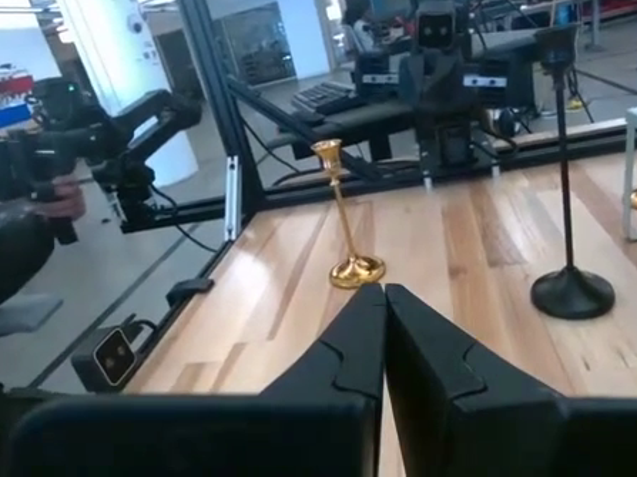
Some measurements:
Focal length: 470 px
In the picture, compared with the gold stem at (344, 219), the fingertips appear lower.
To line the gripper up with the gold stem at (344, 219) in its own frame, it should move 0.6 cm left and 12.5 cm down.
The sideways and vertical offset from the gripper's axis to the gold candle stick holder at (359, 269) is 1.2 cm right and 18.3 cm down.
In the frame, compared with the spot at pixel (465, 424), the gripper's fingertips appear higher.
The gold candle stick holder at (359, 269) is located 42.7 cm from the end effector's fingertips.
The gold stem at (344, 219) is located 41.5 cm from the end effector's fingertips.
